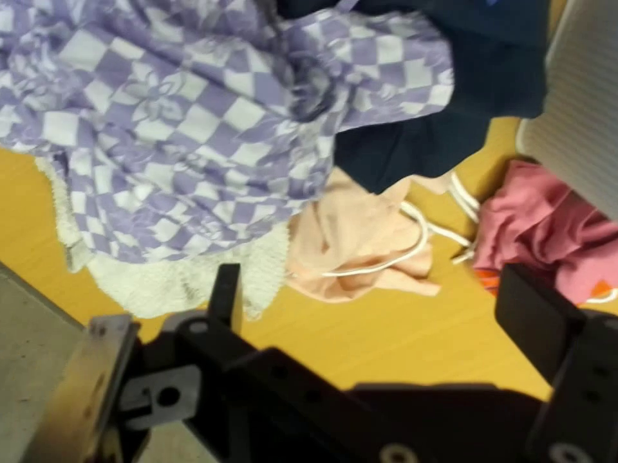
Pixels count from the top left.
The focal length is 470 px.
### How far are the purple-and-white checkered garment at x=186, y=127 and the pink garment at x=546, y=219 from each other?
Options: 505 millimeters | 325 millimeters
325 millimeters

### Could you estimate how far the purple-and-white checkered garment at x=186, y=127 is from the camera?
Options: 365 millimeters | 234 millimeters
234 millimeters

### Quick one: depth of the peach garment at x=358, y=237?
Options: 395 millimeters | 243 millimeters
395 millimeters

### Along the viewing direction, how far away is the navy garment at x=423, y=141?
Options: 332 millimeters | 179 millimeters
332 millimeters

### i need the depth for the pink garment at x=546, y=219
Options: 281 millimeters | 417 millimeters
417 millimeters

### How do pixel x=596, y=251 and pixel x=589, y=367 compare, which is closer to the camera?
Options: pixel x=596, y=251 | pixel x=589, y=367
pixel x=589, y=367

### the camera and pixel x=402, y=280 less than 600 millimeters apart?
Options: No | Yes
Yes

